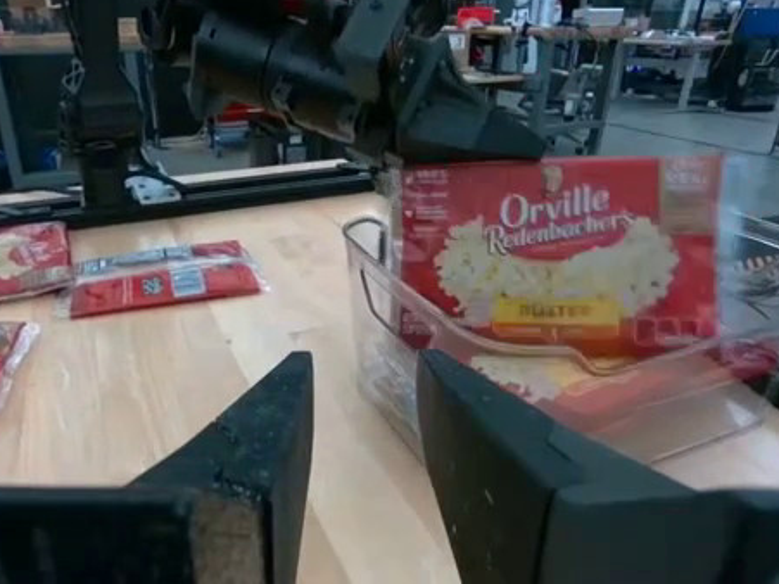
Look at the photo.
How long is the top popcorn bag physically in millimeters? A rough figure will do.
164

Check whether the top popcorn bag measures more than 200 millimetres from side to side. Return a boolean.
False

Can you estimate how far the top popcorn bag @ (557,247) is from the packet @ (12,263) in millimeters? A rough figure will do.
462

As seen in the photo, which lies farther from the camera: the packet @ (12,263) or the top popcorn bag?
packet

